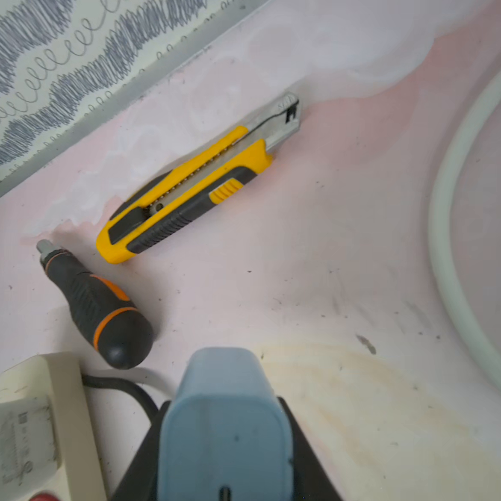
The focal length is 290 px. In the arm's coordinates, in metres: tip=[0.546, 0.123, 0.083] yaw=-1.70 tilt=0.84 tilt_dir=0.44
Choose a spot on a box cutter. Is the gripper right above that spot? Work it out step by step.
Box cutter: at (198, 184)
Going straight down, the gripper lands at: (281, 383)
Error right in the image ≈ -0.037 m
Error up in the image ≈ 0.099 m
Image right, in the arm's axes = (cos(yaw), sin(yaw)) = (cos(-1.70), sin(-1.70)) = (-0.129, -0.992)
Image up, in the arm's axes = (-sin(yaw), cos(yaw)) = (0.992, -0.129)
Move = error right × image right + error up × image up = -0.037 × (-0.129, -0.992) + 0.099 × (0.992, -0.129) = (0.103, 0.024) m
Target = tip + move = (0.546, 0.123) + (0.103, 0.024) = (0.649, 0.147) m
Distance to move = √(0.103² + 0.024²) = 0.106 m
Lined up (within 0.02 m)? 0.106 ≥ 0.02, so no
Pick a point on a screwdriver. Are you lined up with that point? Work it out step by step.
Screwdriver: at (110, 321)
Going straight down, the gripper lands at: (281, 383)
Error right in the image ≈ -0.091 m
Error up in the image ≈ 0.027 m
Image right, in the arm's axes = (cos(yaw), sin(yaw)) = (cos(-1.70), sin(-1.70)) = (-0.129, -0.992)
Image up, in the arm's axes = (-sin(yaw), cos(yaw)) = (0.992, -0.129)
Move = error right × image right + error up × image up = -0.091 × (-0.129, -0.992) + 0.027 × (0.992, -0.129) = (0.039, 0.087) m
Target = tip + move = (0.546, 0.123) + (0.039, 0.087) = (0.585, 0.210) m
Distance to move = √(0.039² + 0.087²) = 0.095 m
Lined up (within 0.02 m)? 0.095 ≥ 0.02, so no
